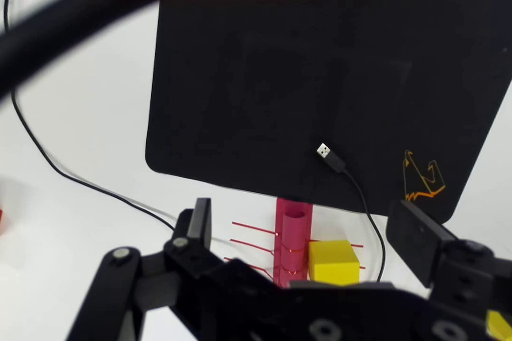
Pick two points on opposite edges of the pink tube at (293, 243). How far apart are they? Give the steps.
Actual span ≈ 4.2 cm
Endpoints: (274, 242), (308, 244)
Span in pixels = √((308 − 274)² + (244 − 242)²) = 34 px
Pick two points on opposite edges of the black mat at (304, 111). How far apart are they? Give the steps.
Actual span ≈ 37.3 cm
Endpoints: (149, 111), (497, 111)
Span in pixels = 497 − 149 = 348 px
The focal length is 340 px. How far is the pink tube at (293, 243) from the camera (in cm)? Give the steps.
Distance = focal length × actual span ÷ span in pixels = 340 × 4.2 ÷ 34 = 42.0 cm
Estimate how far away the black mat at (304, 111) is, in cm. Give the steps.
Distance = focal length × actual span ÷ span in pixels = 340 × 37.3 ÷ 348 = 36.4 cm
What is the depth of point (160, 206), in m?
0.431
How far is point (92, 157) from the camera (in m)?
0.420
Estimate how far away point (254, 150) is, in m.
0.393
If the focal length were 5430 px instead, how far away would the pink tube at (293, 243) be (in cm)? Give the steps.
Distance = focal length × actual span ÷ span in pixels = 5430 × 4.2 ÷ 34 = 670.8 cm
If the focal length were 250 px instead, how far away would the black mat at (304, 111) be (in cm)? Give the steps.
Distance = focal length × actual span ÷ span in pixels = 250 × 37.3 ÷ 348 = 26.8 cm
